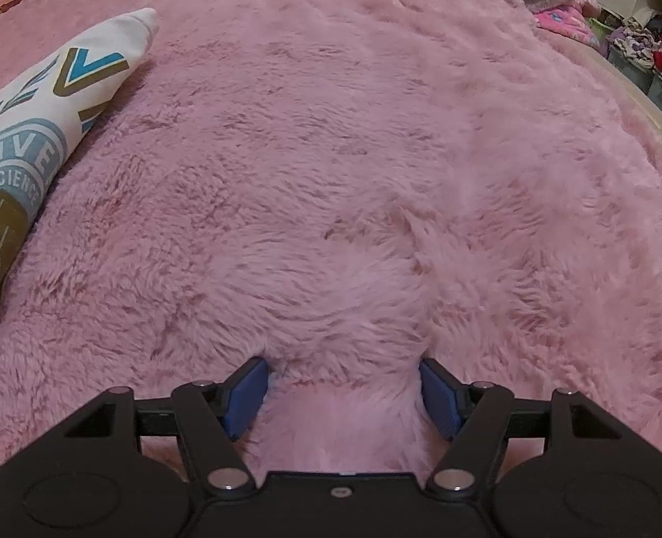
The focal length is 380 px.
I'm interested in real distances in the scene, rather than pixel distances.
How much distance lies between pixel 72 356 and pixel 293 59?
299mm

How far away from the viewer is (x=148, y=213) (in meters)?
0.19

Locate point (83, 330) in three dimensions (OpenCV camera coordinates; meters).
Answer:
(-0.111, 0.027, 0.144)

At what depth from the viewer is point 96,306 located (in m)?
0.15

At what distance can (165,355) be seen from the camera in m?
0.14

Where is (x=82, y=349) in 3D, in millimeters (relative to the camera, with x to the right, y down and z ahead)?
(-108, 34, 139)

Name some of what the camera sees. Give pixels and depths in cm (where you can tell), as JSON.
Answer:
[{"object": "garment", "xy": [6, 179]}, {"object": "blanket", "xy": [365, 179], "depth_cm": 20.7}]

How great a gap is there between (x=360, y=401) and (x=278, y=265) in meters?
0.07

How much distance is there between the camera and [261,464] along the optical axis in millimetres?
119

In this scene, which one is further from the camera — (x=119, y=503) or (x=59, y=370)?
(x=59, y=370)

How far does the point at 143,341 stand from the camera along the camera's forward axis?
0.14 metres

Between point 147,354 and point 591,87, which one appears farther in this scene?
point 591,87

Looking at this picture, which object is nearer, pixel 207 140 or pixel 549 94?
pixel 207 140

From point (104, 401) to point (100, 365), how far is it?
0.07 m

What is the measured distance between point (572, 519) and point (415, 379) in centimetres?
9.8

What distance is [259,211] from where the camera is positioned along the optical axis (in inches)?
7.52

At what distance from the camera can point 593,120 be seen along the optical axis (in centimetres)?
27.4

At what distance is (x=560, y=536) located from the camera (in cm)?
3.7
